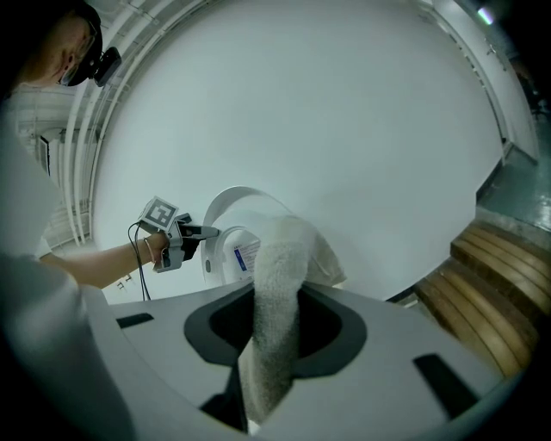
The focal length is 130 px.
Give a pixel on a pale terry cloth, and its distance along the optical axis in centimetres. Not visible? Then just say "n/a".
(280, 257), 9.2 centimeters
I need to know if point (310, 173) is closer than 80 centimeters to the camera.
Yes.
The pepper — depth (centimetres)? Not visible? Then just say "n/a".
n/a
